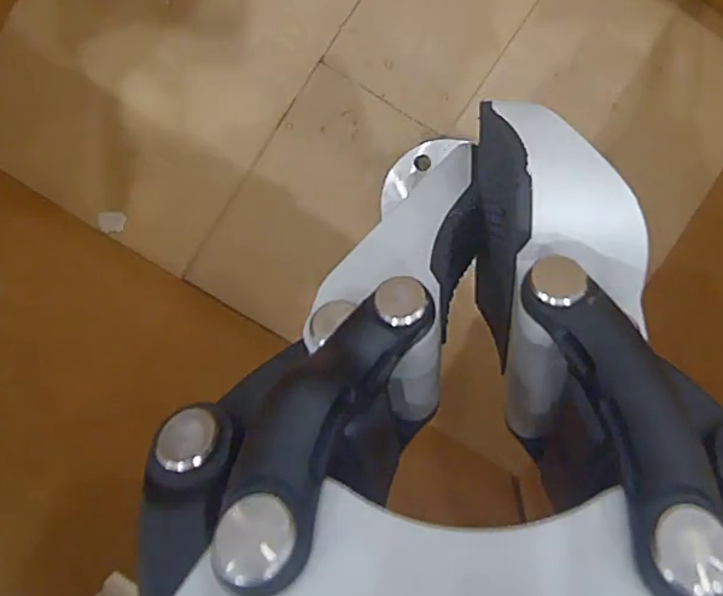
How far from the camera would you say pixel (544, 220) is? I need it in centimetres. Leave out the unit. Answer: 9.8
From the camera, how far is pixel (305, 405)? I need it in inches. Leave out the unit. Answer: 3.2
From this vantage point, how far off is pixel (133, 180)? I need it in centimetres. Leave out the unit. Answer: 25.7
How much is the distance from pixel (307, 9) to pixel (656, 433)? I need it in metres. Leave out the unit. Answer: 0.213
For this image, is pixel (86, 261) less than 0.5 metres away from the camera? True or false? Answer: true
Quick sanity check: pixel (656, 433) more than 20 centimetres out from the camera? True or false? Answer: false
